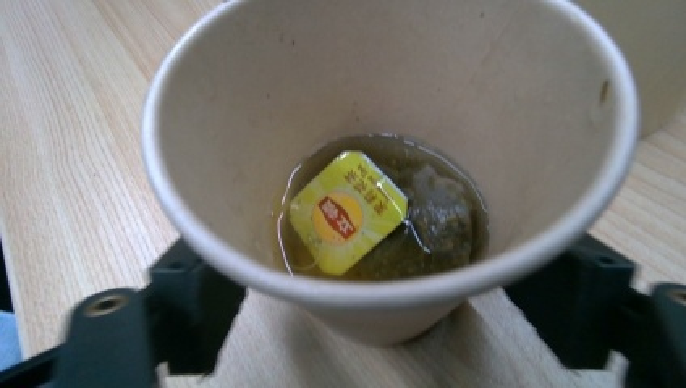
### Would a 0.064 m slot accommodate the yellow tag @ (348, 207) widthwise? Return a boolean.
True

